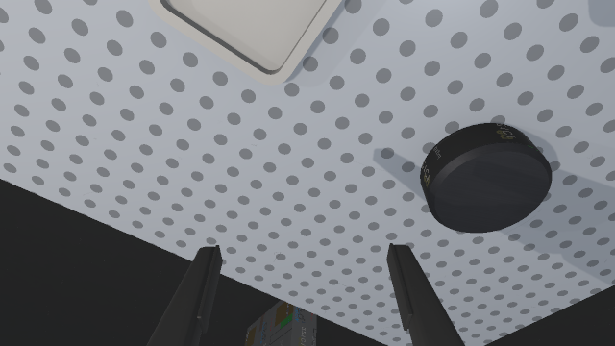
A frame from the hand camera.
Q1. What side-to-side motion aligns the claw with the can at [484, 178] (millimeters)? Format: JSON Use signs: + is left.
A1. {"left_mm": -125}

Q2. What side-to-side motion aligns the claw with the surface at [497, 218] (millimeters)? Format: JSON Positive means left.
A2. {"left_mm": -146}

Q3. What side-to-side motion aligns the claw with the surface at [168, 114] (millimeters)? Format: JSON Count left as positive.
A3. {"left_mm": 102}

